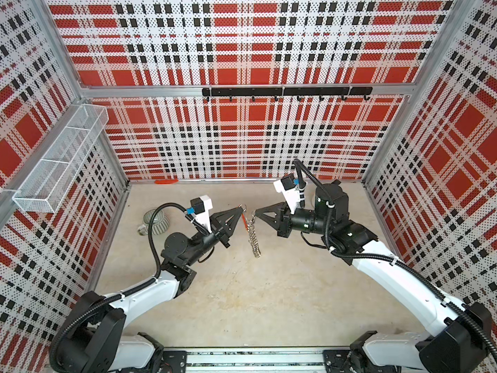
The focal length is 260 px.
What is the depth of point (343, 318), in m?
0.843
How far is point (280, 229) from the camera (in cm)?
63.6
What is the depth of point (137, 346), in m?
0.578
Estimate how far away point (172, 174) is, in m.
1.284
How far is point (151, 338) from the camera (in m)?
0.675
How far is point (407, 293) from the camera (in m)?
0.457
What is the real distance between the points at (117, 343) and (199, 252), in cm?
26.8
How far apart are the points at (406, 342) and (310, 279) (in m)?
0.412
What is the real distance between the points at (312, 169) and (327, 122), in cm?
26.0
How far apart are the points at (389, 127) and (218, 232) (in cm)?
88.2
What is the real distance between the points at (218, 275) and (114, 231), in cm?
49.3
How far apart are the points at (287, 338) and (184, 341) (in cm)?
32.2
